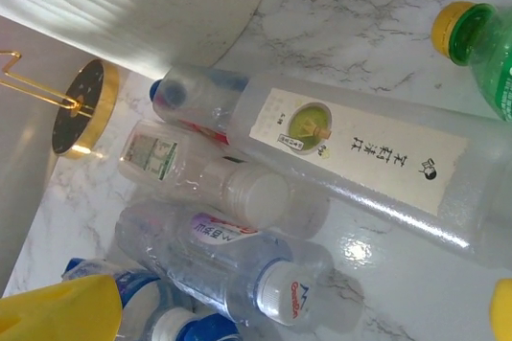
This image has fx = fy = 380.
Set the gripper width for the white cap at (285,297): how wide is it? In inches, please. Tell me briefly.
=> About 1.3 inches across.
